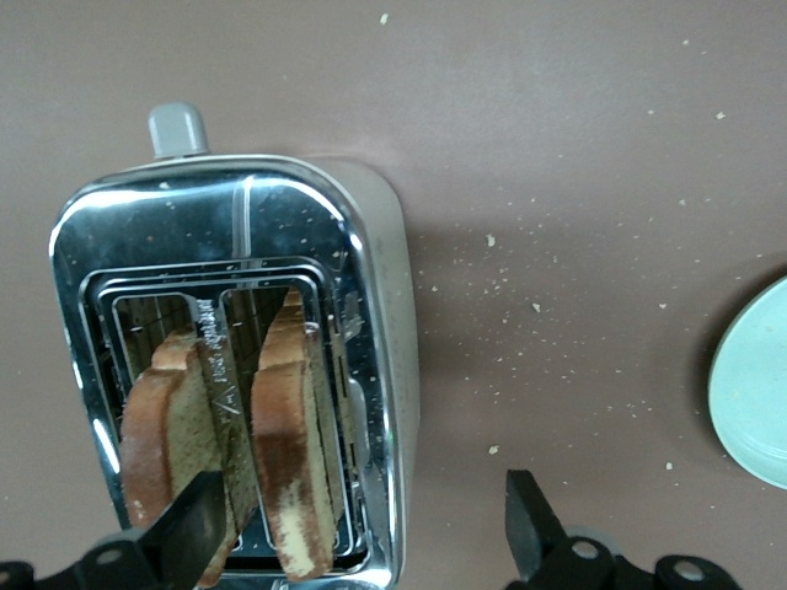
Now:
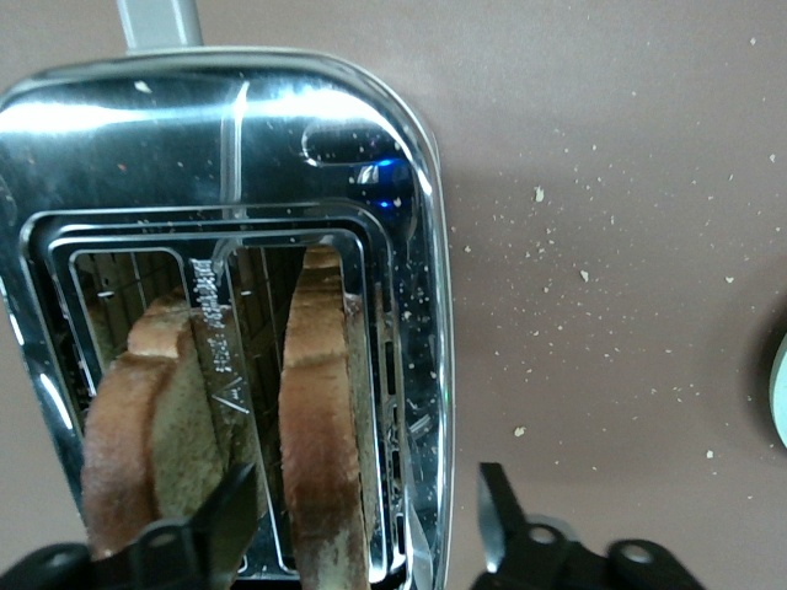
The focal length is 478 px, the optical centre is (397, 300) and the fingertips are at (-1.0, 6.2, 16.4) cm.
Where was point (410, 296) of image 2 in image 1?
[350, 320]
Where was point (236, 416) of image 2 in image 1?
[232, 419]
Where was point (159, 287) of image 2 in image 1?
[176, 323]
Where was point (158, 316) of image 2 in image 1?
[173, 342]
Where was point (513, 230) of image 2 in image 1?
[471, 271]
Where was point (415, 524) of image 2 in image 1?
[371, 503]
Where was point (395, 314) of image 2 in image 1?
[340, 333]
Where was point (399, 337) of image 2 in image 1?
[344, 350]
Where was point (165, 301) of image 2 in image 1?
[179, 332]
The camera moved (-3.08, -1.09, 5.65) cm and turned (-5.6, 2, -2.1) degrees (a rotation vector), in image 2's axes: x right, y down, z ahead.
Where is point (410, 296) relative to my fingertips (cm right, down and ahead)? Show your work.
Same point in image 1: (350, 320)
Lens distortion: small
Without the rotation = (350, 320) rotated by (5.6, -2, 2.1) degrees = (333, 271)
Disparity in x = 333 − 410 = -77 px
Pixels from centre = 333 − 397 = -64 px
Depth = (focal length × move right − pixels from centre × move ahead) / disparity = (478 × (-3.08) − (-64) × 5.65) / (-77) = (-1472.24 − (-361.6)) / (-77) = -1110.64 / (-77) = 14.4 cm
Right of the camera = (x − centre x) × depth / focal length = (410 − 397) × 14.4 / 478 = 0.4 cm
Down from the camera = (y − centre y) × depth / focal length = (296 − 300) × 14.4 / 478 = -0.1 cm
From the fingertips = (right, down, depth) − fingertips = (0.4, -0.1, 14.4) − (-1.0, 6.2, 16.4) = (1.4, -6.3, -2.0) cm
Is that point where the fingertips would close? no
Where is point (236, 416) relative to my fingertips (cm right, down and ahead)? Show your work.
Same point in image 1: (232, 419)
Lens distortion: small
Without the rotation = (232, 419) rotated by (5.6, -2, 2.1) degrees = (213, 365)
Disparity in y = 365 − 416 = -51 px
Pixels from centre = 365 − 300 = 65 px
Depth = (focal length × move down − pixels from centre × move ahead) / disparity = (478 × (-1.09) − 65 × 5.65) / (-51) = (-521.02 − 367.25) / (-51) = -888.27 / (-51) = 17.4 cm
Right of the camera = (x − centre x) × depth / focal length = (236 − 397) × 17.4 / 478 = -5.9 cm
Down from the camera = (y − centre y) × depth / focal length = (416 − 300) × 17.4 / 478 = 4.2 cm
From the fingertips = (right, down, depth) − fingertips = (-5.9, 4.2, 17.4) − (-1.0, 6.2, 16.4) = (-4.9, -2.0, 1.0) cm
Is that point where the fingertips would close? no
